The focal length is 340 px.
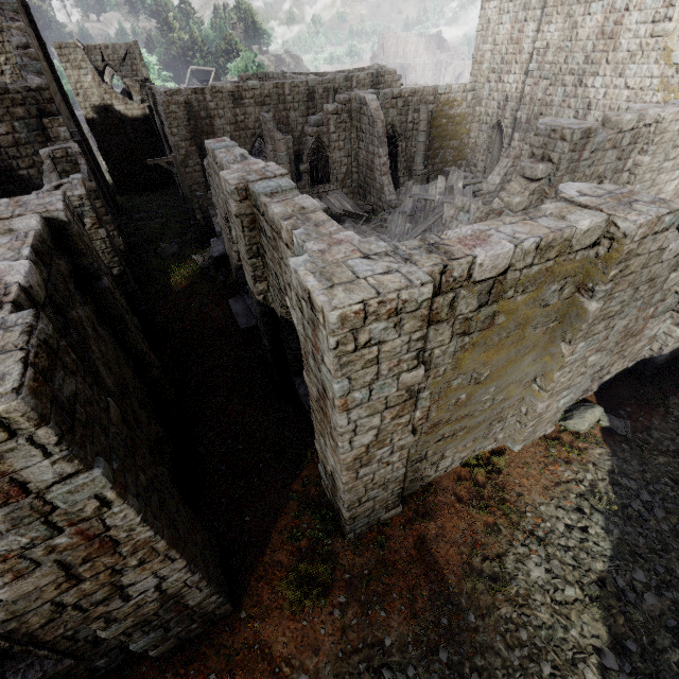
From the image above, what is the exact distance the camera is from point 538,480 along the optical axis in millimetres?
8016

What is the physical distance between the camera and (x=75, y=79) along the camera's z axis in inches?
1051

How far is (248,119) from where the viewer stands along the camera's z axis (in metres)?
21.8

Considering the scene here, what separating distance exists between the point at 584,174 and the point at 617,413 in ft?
27.0

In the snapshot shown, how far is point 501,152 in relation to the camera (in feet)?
77.8

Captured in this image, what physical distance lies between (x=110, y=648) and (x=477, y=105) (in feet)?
103

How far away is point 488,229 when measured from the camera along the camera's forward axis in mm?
4820

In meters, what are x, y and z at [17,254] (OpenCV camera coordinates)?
(-4.10, -1.09, 4.33)

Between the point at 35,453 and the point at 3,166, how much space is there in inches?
815

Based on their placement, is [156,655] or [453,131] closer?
[156,655]

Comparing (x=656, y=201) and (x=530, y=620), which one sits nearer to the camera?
(x=656, y=201)

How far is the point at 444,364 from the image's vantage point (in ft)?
17.7

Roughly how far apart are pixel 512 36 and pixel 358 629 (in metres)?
29.5

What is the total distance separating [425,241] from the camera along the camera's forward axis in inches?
181

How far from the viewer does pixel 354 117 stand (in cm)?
2080

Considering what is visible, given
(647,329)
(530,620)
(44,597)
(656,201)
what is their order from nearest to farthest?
1. (44,597)
2. (656,201)
3. (530,620)
4. (647,329)

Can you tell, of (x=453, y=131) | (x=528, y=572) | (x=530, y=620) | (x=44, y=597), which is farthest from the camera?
(x=453, y=131)

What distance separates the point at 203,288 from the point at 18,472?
1458 cm

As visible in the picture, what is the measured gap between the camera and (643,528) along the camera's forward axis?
7.05 metres

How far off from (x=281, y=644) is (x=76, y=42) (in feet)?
128

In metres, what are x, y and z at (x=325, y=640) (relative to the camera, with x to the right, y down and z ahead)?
(-0.26, 5.39, 6.09)

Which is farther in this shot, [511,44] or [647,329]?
[511,44]

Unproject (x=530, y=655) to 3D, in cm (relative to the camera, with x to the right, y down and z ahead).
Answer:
(323, 532, 573)
